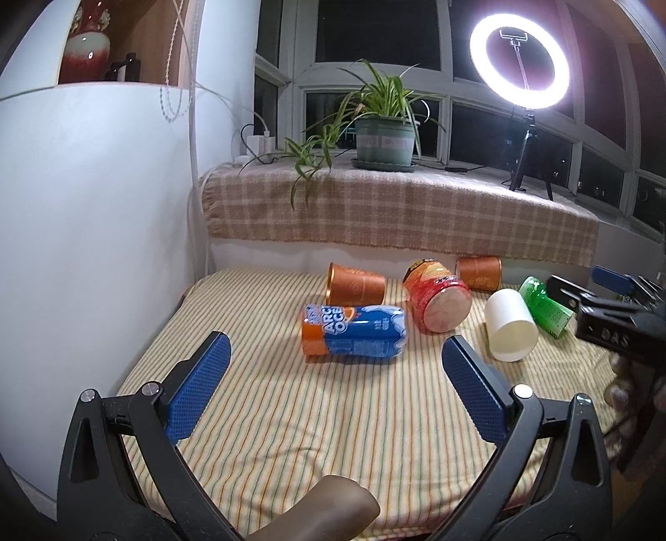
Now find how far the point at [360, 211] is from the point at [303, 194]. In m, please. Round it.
Approximately 0.10 metres
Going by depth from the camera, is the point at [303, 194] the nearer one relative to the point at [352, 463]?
Nope
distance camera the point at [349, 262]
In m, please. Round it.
Approximately 0.49 metres
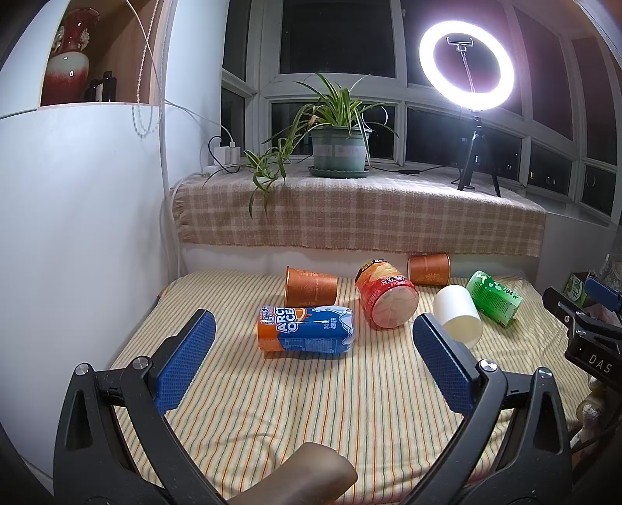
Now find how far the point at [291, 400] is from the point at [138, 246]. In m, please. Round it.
Approximately 0.39 metres
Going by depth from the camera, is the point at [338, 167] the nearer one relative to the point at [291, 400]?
Nope
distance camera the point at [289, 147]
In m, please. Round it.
Approximately 0.40 metres
